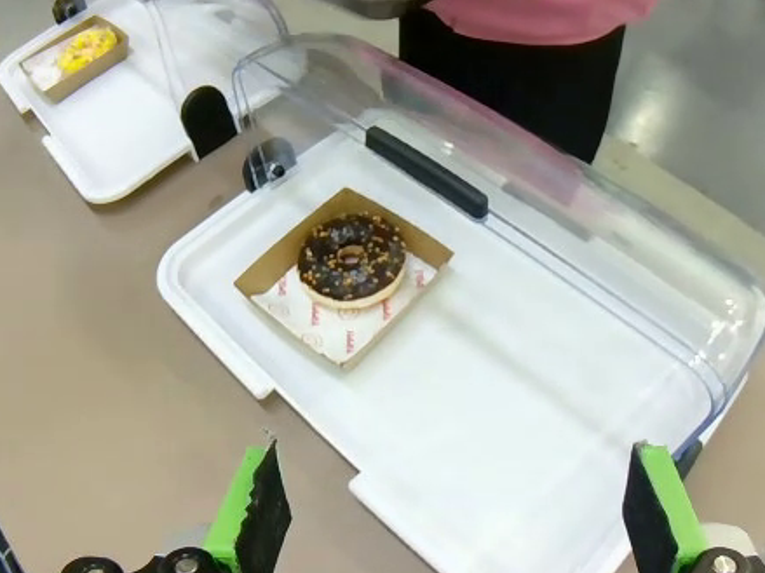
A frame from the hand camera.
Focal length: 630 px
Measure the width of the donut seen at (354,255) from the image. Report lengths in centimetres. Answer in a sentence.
To fit around the donut seen at (354,255), the fingers should spread 9.2 cm.

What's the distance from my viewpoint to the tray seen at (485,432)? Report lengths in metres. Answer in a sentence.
Seen from the camera, the tray seen at (485,432) lies at a depth of 0.471 m.

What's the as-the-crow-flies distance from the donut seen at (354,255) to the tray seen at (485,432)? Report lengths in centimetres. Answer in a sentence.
The actual distance between the donut seen at (354,255) and the tray seen at (485,432) is close to 18.7 cm.

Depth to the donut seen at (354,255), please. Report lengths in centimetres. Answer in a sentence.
The range from the camera to the donut seen at (354,255) is 53.6 cm.

